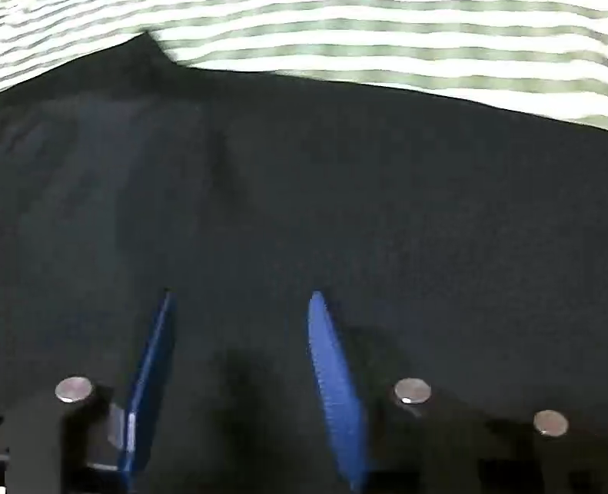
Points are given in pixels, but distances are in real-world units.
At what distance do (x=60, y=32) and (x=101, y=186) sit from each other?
285 mm

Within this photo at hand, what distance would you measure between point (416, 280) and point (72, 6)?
47.8 cm

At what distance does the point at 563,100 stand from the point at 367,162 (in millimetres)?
114

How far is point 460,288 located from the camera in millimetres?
163

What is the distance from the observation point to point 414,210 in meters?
0.184

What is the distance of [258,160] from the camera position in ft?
0.702

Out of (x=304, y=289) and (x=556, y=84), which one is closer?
(x=304, y=289)

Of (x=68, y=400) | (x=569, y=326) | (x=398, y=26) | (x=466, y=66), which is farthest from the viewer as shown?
(x=398, y=26)

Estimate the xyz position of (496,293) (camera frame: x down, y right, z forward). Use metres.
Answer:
(0.018, 0.069, 0.159)

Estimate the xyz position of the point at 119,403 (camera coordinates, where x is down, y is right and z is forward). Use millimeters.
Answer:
(28, -31, 75)

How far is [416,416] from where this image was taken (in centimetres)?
7.7

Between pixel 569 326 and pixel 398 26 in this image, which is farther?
pixel 398 26

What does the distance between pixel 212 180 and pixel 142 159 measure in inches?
1.83

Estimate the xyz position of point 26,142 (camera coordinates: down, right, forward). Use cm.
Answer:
(-6.6, -18.2, 26.6)

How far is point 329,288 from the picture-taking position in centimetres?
17.6

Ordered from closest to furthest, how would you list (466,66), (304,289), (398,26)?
(304,289) → (466,66) → (398,26)

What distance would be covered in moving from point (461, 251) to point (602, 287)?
5.7cm

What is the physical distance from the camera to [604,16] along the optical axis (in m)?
0.236

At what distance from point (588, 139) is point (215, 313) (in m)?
0.177

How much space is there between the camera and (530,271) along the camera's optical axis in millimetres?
158

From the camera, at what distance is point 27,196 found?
238 millimetres

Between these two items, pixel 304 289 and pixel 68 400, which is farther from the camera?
pixel 304 289

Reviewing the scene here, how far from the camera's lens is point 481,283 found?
0.162 m
